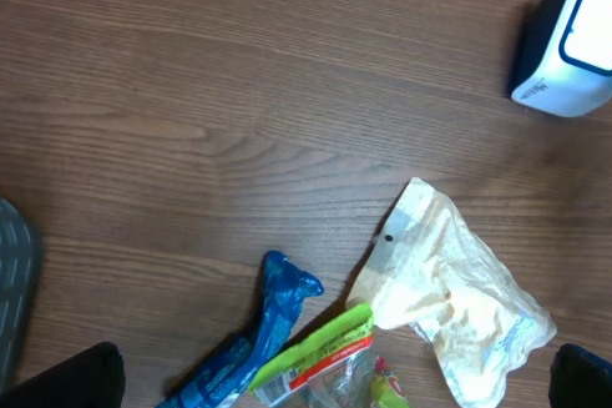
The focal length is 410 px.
- After a 0.07 m push forward along its pointing axis, is the end effector still shy of the blue packet at (197, 407)?
- yep
- Where does the green packet at (327, 383) sit laterally compared with the fingertips?
- left by 0.003 m
- quick check: the blue packet at (197, 407) left or right of the tool tip
- left
- What distance separates the green packet at (327, 383) from the camera?
- 0.344 m
